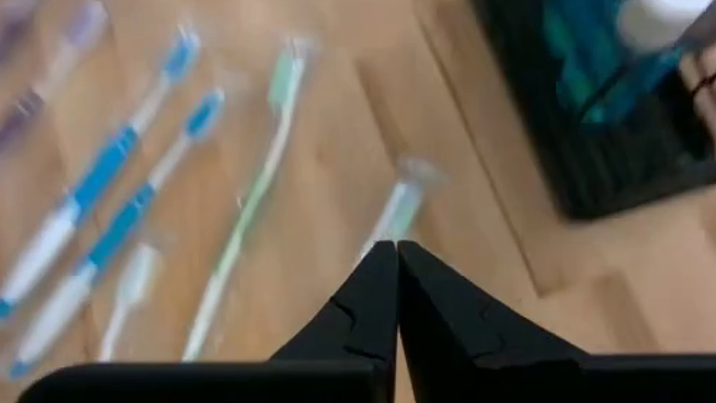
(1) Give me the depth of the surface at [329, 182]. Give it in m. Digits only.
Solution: 0.250
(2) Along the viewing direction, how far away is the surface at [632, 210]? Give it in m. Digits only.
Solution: 0.231
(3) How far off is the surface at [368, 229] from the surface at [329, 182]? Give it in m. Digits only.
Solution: 0.033
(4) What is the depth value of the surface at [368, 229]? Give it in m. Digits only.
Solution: 0.243
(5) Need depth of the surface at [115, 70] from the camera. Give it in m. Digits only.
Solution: 0.276
